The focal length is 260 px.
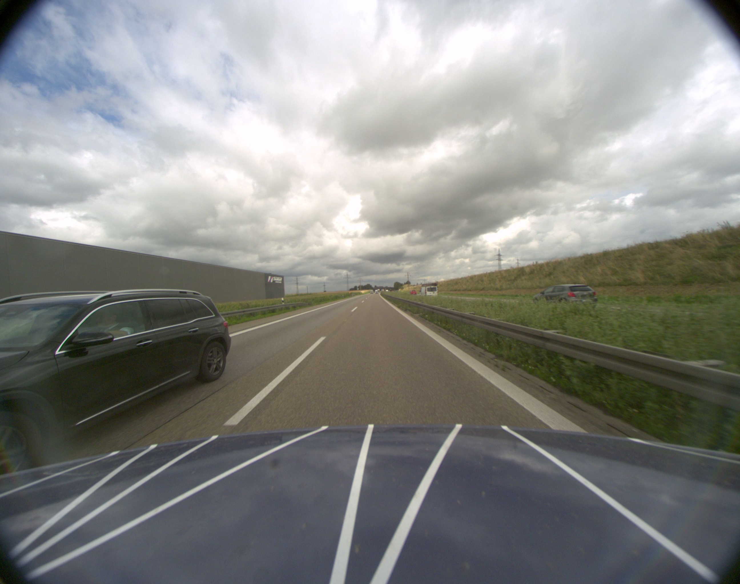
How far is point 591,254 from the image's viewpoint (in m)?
33.2

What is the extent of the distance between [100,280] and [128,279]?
6137mm

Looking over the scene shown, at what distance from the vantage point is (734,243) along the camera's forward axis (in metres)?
18.9

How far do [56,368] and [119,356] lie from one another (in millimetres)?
478

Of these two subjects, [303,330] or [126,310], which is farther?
[303,330]

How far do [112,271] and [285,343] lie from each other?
71.8 metres

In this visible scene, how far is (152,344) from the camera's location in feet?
11.7

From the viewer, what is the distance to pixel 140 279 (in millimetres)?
62951

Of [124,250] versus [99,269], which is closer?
[99,269]

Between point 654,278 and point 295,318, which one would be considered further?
point 654,278

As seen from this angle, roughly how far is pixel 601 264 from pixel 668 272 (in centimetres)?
959

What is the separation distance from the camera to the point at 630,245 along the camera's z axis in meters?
28.4

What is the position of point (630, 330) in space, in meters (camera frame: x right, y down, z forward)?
(4.19, 0.57, 4.20)

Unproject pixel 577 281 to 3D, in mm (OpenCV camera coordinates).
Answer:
(23422, -1468, 29573)

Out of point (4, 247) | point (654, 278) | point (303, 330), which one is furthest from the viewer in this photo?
point (4, 247)

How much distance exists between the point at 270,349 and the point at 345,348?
2.33 metres

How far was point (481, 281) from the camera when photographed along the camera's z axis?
60119mm

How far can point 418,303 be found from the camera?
58.8ft

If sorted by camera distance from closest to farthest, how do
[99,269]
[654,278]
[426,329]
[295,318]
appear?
[426,329]
[295,318]
[654,278]
[99,269]

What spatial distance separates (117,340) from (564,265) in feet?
147

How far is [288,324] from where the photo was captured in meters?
14.0

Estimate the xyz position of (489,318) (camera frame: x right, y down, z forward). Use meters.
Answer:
(3.65, 0.72, 8.07)

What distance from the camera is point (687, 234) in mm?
23328
